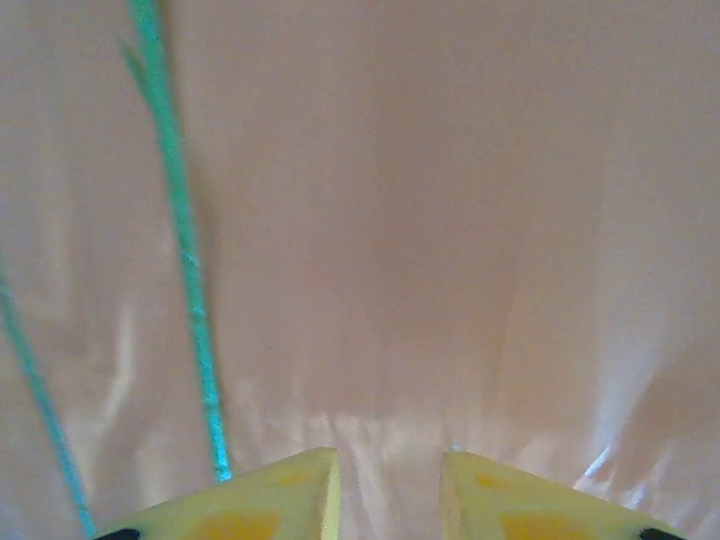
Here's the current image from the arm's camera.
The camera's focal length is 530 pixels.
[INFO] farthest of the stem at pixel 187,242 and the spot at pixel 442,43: The stem at pixel 187,242
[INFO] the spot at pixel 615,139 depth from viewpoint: 8.9 centimeters
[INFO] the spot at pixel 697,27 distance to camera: 8.0 centimeters
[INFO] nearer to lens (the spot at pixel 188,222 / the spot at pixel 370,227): The spot at pixel 370,227
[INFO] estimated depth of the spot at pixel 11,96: 14.7 centimeters
